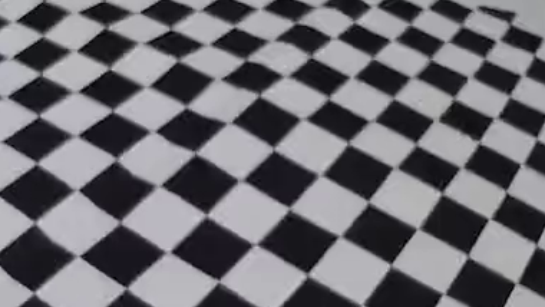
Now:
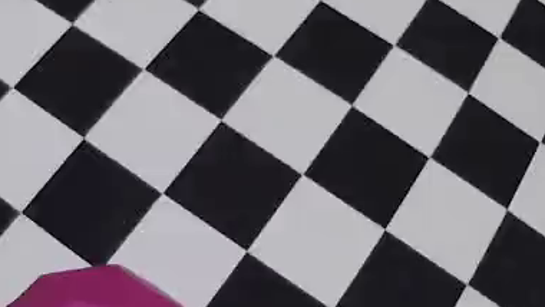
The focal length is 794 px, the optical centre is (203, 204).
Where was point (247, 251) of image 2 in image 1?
out of view
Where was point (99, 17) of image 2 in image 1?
out of view
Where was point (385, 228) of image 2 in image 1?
out of view
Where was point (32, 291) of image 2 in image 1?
out of view
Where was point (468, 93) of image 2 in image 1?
out of view
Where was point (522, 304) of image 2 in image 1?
out of view
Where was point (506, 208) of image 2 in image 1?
out of view
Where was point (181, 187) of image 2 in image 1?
out of view
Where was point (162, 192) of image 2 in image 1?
out of view
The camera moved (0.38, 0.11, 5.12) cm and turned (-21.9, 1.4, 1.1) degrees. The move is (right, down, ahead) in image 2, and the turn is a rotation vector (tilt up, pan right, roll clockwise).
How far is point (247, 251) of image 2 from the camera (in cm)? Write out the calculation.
In image 1: out of view, so can't triangulate
Depth ≈ 15.1 cm
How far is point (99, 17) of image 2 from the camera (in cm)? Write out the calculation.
In image 1: out of view, so can't triangulate
Depth ≈ 16.9 cm
